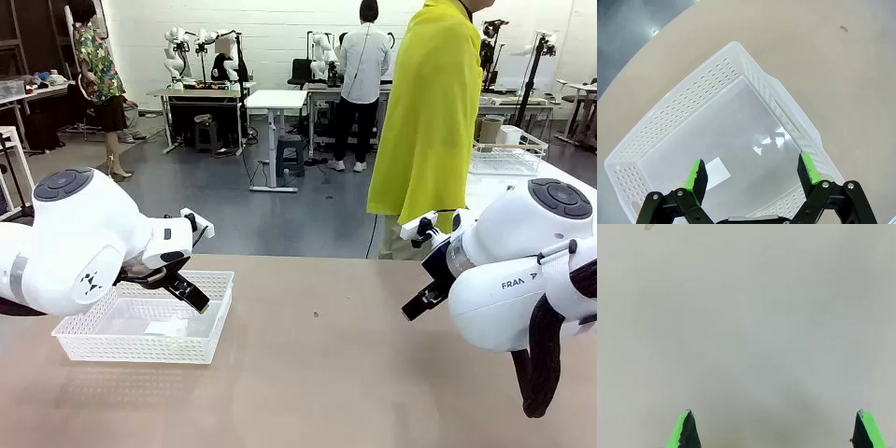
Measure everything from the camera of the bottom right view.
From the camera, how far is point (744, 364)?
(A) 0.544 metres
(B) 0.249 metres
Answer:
B
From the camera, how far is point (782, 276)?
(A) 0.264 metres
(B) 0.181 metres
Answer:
A
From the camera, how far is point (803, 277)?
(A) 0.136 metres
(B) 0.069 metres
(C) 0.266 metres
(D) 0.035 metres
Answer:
C
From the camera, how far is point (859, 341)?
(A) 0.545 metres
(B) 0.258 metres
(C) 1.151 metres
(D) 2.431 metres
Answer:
B
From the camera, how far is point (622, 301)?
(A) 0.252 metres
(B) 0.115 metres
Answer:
A
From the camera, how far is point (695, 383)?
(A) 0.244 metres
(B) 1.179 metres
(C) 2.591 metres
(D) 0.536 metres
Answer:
A
